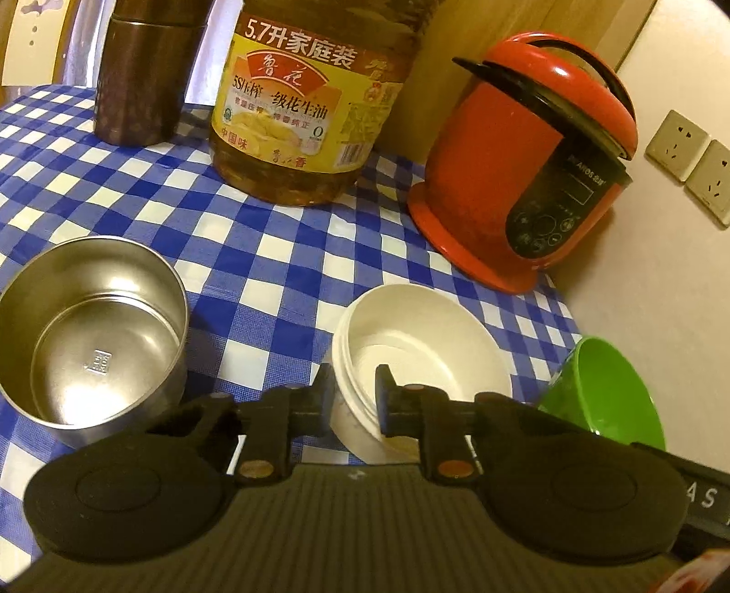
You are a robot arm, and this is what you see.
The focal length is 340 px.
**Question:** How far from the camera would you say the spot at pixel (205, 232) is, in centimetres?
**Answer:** 25.2 cm.

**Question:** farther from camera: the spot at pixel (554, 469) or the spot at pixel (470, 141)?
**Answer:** The spot at pixel (470, 141).

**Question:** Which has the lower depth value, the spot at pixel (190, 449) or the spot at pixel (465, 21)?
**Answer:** The spot at pixel (190, 449).

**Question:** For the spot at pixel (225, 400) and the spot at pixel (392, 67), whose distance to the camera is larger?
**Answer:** The spot at pixel (392, 67).

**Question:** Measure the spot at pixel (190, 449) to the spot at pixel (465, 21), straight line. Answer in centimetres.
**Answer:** 50.3 cm.

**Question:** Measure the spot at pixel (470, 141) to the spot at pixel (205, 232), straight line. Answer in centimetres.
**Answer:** 25.7 cm.

